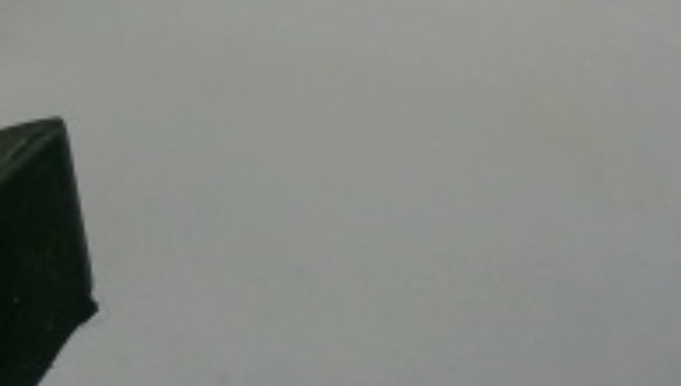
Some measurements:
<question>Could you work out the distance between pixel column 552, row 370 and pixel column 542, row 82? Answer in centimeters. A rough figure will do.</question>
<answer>18</answer>
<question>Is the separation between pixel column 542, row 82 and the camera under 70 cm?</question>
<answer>yep</answer>
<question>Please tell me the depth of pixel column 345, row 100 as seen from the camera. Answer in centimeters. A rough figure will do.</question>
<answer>35</answer>
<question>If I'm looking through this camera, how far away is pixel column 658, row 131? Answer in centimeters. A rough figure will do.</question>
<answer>29</answer>
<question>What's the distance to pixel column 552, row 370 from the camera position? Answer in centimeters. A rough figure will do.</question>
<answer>20</answer>
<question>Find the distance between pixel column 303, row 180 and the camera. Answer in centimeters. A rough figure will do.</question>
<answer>29</answer>
